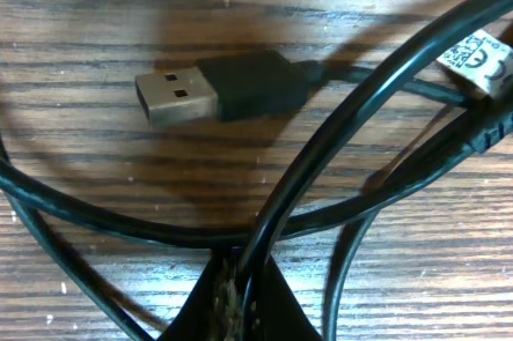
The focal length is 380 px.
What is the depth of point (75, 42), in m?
0.08
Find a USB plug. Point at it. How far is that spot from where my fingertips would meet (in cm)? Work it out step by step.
Where the fingertips would meet: pixel (244, 266), depth ≈ 9.5 cm
USB plug: pixel (240, 87), depth ≈ 7.3 cm
Forward = object depth - fingertip depth = 7.3 - 9.5 = -2.2 cm
Right of the fingertips ≈ -0.1 cm
Down from the fingertips ≈ -4.3 cm
Total distance = √(forward² + right² + down²) = √((-2.2)² + (-0.1)² + (-4.3)²) = 4.8 cm
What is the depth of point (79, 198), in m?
0.09
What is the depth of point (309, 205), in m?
0.09
